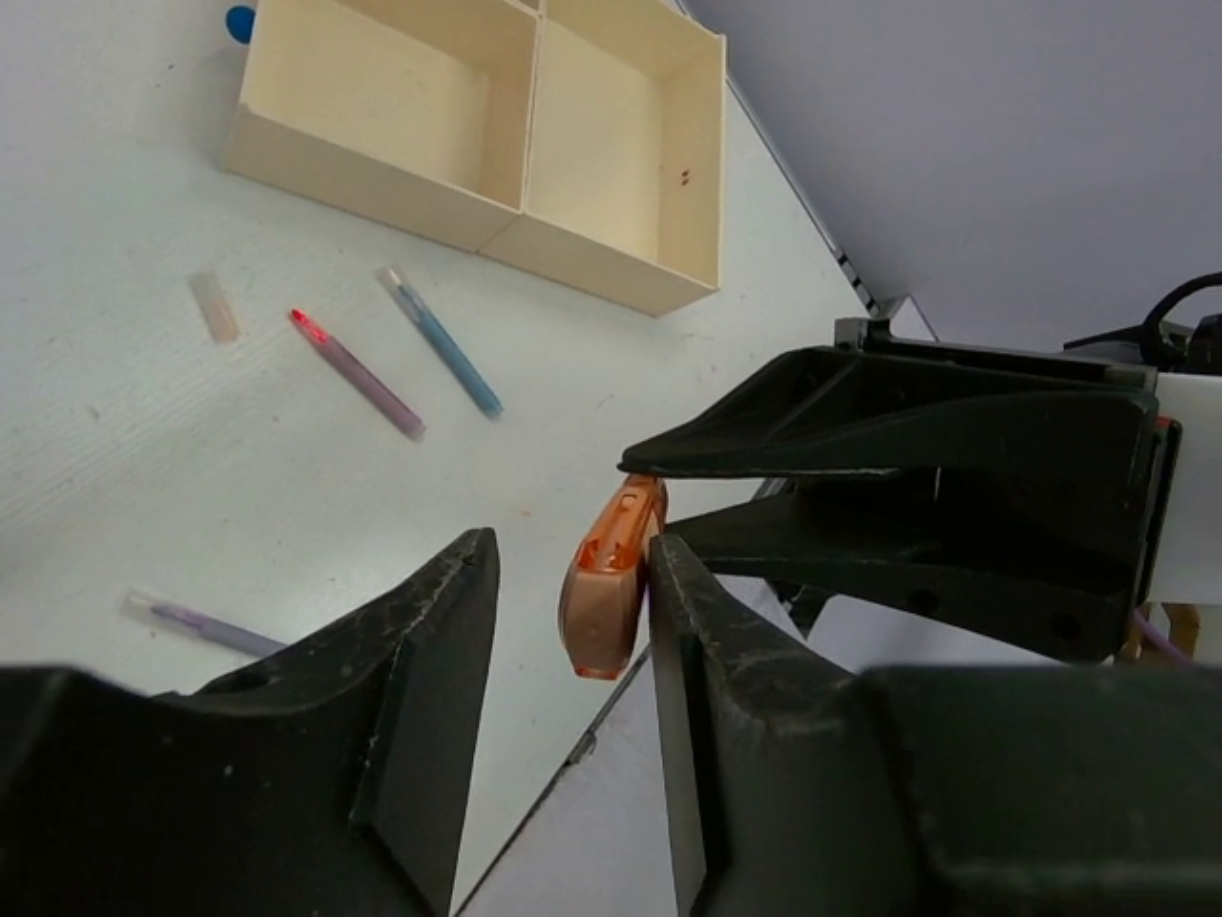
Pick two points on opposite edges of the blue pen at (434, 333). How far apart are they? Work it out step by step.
True size: about 12.2 cm
Opposite edges: (383, 267), (498, 415)
Size in the image = sqrt((498 - 383)^2 + (415 - 267)^2) = 187 px
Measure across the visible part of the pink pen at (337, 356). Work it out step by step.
True size: about 10.9 cm
Opposite edges: (290, 312), (423, 436)
Size in the image = sqrt((423 - 290)^2 + (436 - 312)^2) = 182 px
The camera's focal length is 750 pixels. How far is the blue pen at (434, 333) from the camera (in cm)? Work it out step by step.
Depth = focal length * true size / size in the image = 750 * 12.2 / 187 = 48.9 cm
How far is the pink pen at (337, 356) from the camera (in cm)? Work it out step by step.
Depth = focal length * true size / size in the image = 750 * 10.9 / 182 = 44.9 cm
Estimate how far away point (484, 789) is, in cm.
47.6
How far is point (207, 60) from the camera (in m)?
0.442
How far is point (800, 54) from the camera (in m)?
0.715
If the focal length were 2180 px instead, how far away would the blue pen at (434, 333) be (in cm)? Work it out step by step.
Depth = focal length * true size / size in the image = 2180 * 12.2 / 187 = 142.2 cm
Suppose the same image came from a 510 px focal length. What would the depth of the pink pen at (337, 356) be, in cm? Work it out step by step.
Depth = focal length * true size / size in the image = 510 * 10.9 / 182 = 30.5 cm
